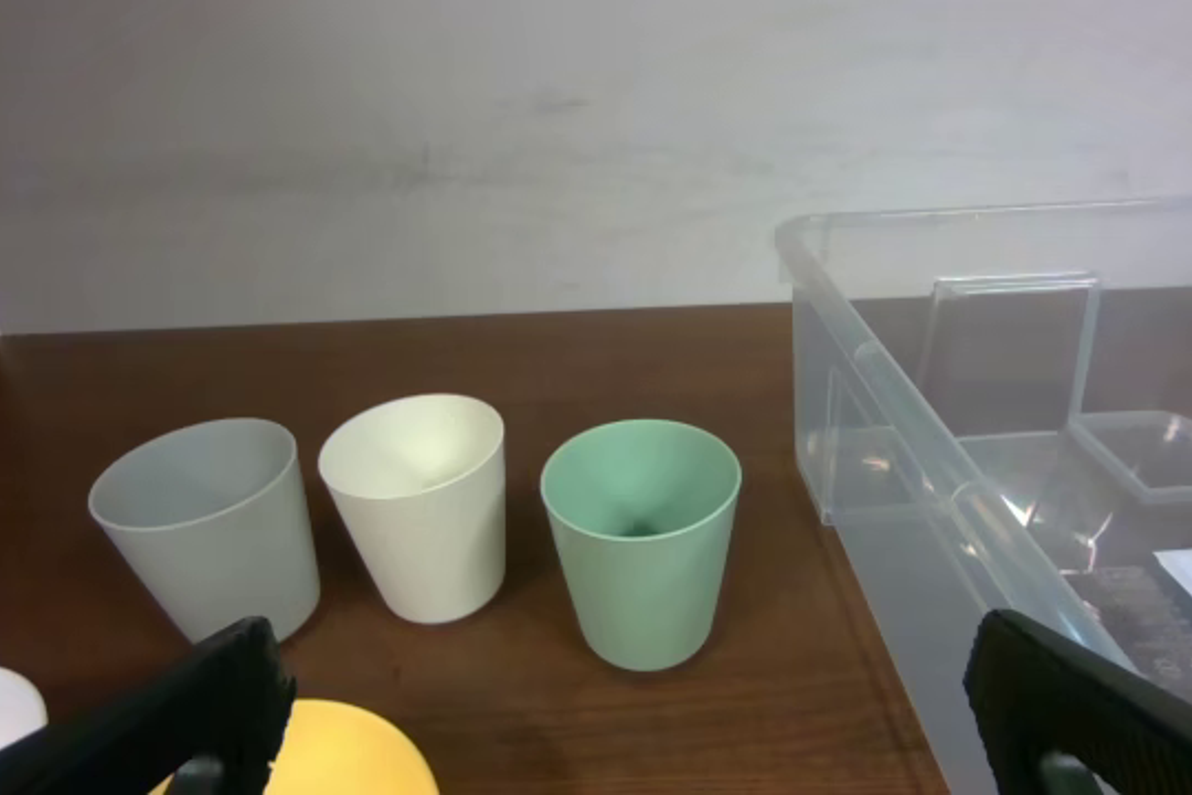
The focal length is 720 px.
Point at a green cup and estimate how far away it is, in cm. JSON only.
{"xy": [641, 478], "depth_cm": 32.0}
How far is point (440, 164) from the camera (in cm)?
57.4
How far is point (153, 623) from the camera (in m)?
0.333
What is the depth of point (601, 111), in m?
0.559
